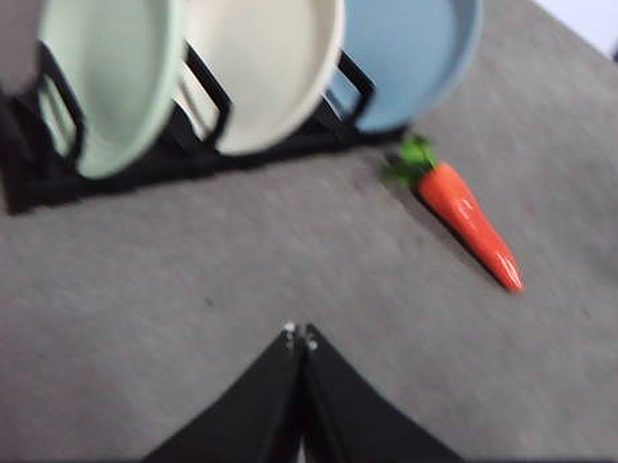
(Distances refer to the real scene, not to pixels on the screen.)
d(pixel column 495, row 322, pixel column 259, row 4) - 34.5 centimeters
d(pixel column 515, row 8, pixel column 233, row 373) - 86.7 centimeters
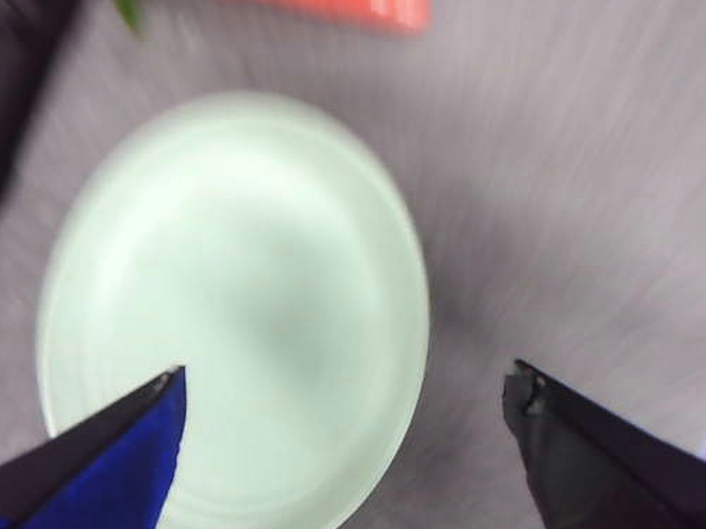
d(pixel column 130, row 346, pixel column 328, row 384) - 10.9 centimeters
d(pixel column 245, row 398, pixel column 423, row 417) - 8.2 centimeters
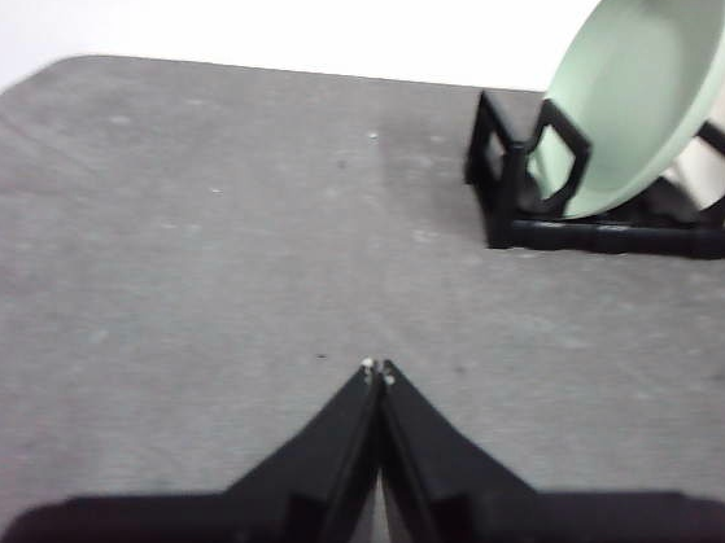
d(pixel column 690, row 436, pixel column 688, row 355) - 6.4 centimeters
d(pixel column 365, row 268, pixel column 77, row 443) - 18.8 centimeters
